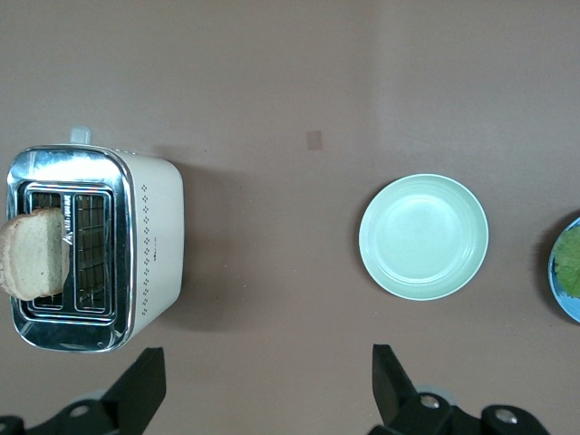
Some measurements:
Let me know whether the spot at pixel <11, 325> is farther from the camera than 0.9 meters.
No.
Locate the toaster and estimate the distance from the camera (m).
<91, 247>, 0.420 meters
